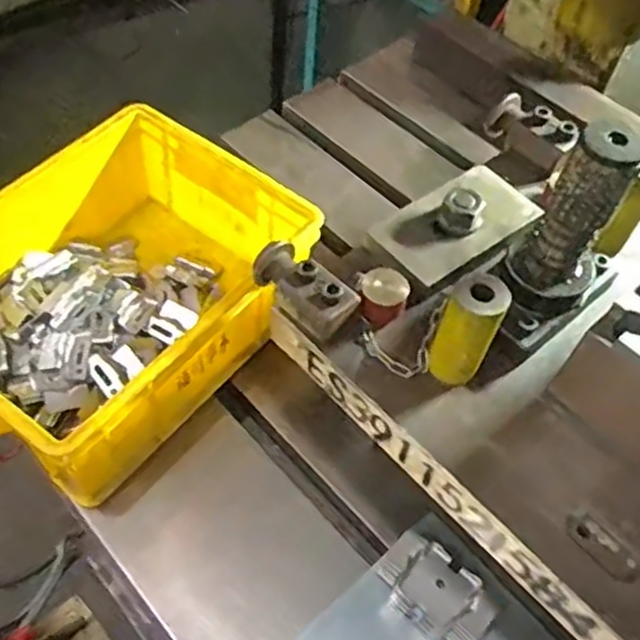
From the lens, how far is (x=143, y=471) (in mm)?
644

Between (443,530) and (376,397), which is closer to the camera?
(376,397)

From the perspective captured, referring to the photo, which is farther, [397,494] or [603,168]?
[397,494]

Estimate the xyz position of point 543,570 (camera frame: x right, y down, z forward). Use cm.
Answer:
(15.6, 17.5, 49.9)

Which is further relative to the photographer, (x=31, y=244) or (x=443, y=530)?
(x=31, y=244)

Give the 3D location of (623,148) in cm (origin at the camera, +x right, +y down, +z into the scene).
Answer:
(20.0, -11.3, 48.7)

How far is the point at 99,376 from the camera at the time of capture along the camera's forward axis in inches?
24.64

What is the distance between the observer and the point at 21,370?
2.042 ft

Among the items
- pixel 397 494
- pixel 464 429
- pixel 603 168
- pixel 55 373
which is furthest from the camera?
pixel 397 494

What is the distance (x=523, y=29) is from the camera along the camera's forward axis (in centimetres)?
99.3

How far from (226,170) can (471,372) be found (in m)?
0.320

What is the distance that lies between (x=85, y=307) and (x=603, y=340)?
45.0 cm

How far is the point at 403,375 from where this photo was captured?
57.5 centimetres

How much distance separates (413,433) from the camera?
552mm

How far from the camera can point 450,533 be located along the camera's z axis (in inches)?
24.64

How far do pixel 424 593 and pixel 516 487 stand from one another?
0.121 meters

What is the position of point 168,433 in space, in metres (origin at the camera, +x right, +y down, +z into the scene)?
(-0.144, 0.107, 0.655)

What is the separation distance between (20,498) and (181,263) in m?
1.106

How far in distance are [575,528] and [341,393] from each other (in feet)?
0.674

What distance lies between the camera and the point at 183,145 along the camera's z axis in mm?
737

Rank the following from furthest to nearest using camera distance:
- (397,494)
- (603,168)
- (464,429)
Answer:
(397,494)
(464,429)
(603,168)

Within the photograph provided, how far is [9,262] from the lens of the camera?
71.6 cm

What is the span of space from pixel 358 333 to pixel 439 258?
11.0cm
